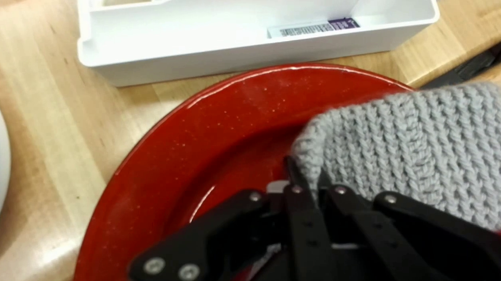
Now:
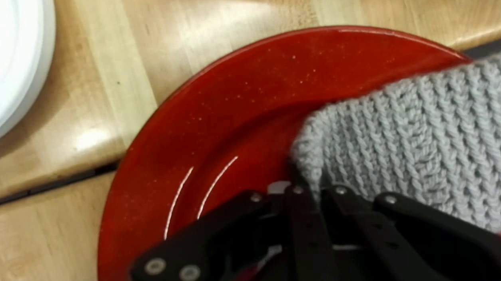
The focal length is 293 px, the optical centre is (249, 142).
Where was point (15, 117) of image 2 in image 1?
out of view
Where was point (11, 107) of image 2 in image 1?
out of view
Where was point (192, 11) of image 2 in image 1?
[142, 119]
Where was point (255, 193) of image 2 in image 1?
on the gripper
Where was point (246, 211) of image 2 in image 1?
on the gripper
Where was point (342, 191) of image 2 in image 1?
on the gripper
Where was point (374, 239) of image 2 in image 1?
on the gripper
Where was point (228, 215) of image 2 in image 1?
on the gripper
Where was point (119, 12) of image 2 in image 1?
[73, 132]
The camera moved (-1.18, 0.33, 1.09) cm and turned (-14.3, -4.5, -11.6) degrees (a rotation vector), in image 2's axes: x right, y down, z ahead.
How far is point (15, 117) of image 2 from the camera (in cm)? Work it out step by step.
Match in image 1: out of view, so can't triangulate
Estimated depth ≈ 15.7 cm
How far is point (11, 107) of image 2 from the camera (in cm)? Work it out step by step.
Match in image 1: out of view, so can't triangulate
Estimated depth ≈ 15.2 cm
